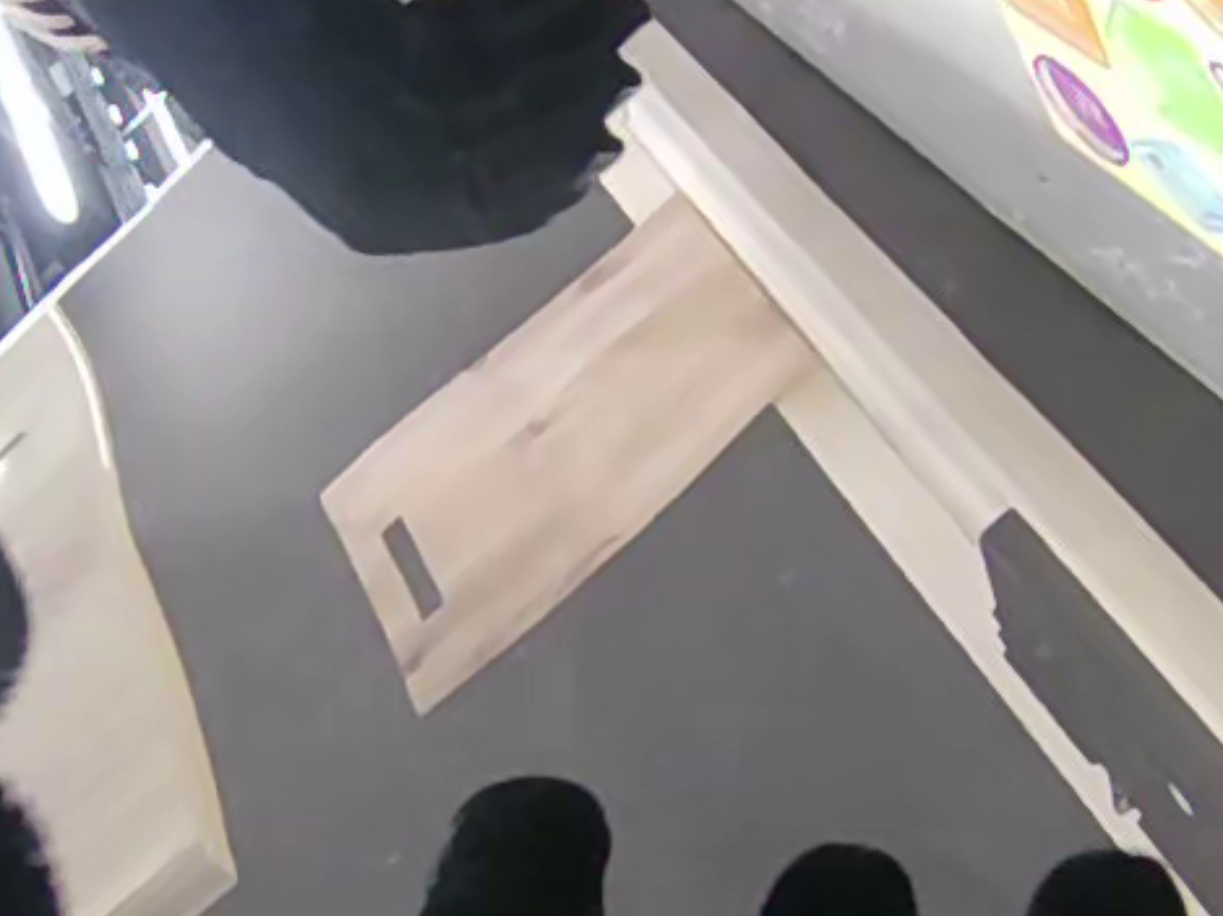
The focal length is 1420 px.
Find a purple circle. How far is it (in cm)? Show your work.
Pixel: (1075, 103)
Endpoints: (1033, 61), (1127, 155)
Size in pixels = sqrt((1127 - 1033)^2 + (155 - 61)^2) = 133 px
Physical size: about 4.4 cm
Depth = focal length * physical size / size in pixels = 1420 * 4.4 / 133 = 47.0 cm
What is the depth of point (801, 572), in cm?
72.0
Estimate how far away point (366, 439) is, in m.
0.949
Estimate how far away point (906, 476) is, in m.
0.704
